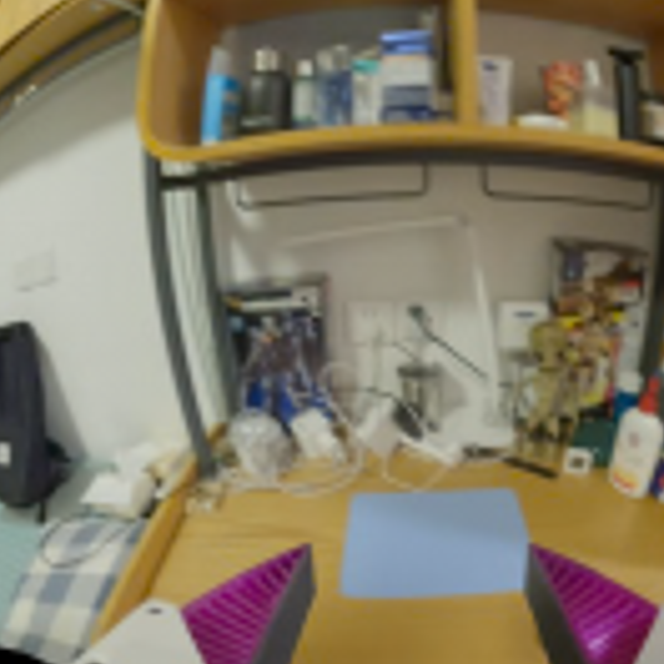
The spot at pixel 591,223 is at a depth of 71.6 cm.
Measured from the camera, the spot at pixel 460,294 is 80.9 cm away.
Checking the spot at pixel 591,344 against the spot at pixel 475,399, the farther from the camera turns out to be the spot at pixel 475,399.
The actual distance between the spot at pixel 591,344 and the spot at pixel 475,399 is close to 26.9 cm.
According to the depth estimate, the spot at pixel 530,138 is 45.4 cm from the camera.
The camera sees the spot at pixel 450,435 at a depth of 77.5 cm.
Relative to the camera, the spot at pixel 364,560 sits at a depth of 54.7 cm.
